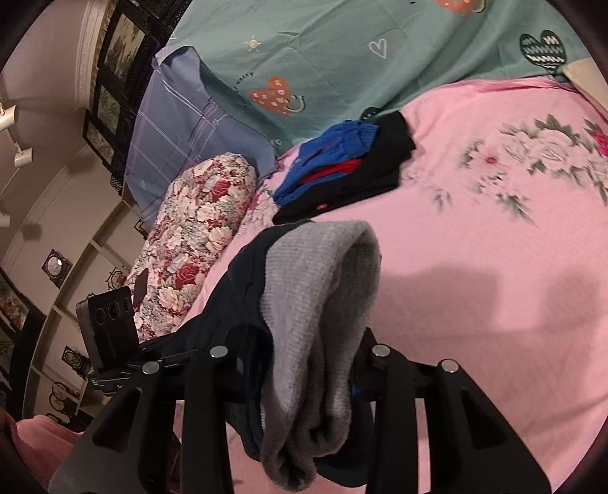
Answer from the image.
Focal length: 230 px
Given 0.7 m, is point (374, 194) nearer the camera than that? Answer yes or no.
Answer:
Yes.
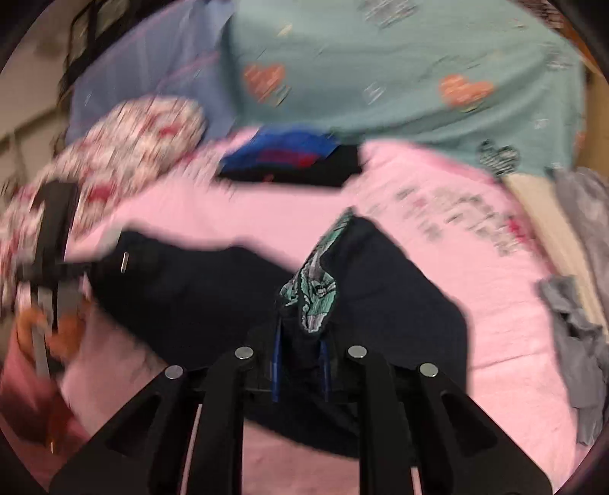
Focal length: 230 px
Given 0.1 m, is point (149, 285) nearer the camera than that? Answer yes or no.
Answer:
No.
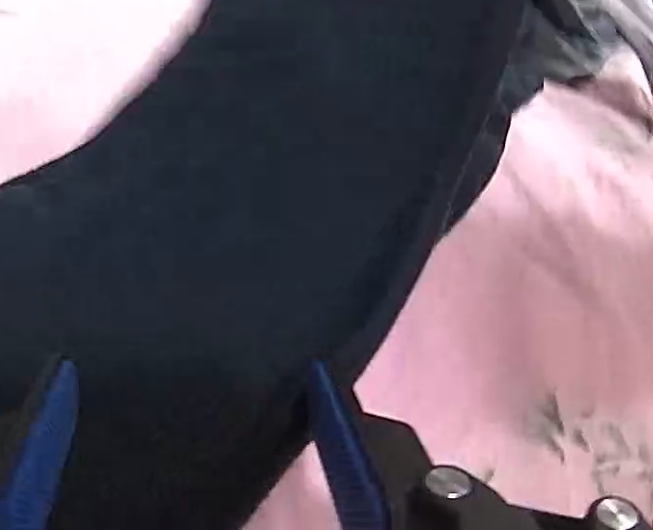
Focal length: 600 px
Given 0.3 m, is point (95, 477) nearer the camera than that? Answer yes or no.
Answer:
Yes.
